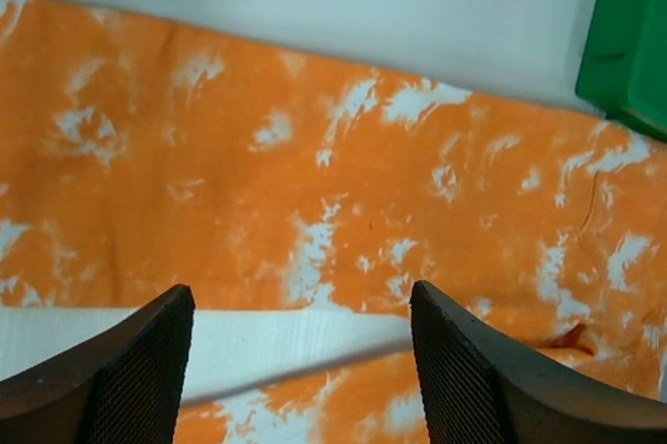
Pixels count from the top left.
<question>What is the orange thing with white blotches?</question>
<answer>It is a piece of fabric that looks tie-dyed.</answer>
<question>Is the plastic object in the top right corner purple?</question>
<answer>No, it's green.</answer>
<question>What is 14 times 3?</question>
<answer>14 times 3 is 42.</answer>
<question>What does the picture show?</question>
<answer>Two black gripper fingers are over orange and white patterned fabric on a white surface, with a green object in the top right corner.</answer>
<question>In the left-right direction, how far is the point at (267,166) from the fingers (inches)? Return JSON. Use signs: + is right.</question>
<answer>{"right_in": -0.8}</answer>
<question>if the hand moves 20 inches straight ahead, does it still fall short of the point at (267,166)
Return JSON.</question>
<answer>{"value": false}</answer>
